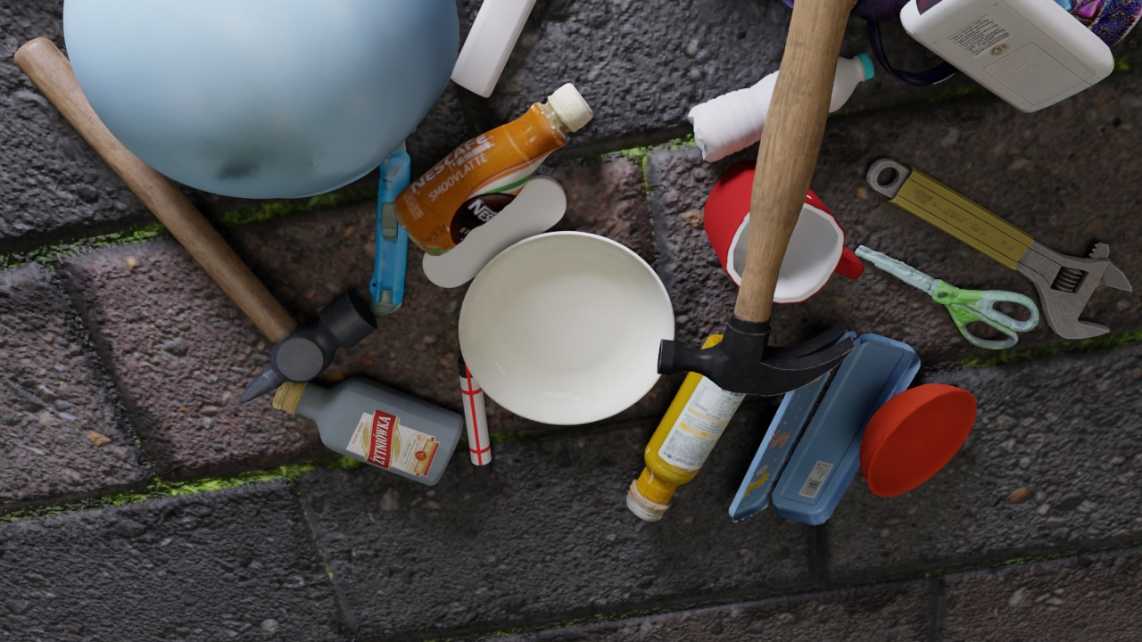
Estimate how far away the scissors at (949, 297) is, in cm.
70.0
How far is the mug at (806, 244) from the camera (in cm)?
63.6
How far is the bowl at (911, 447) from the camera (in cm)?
73.9
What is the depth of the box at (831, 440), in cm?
75.5
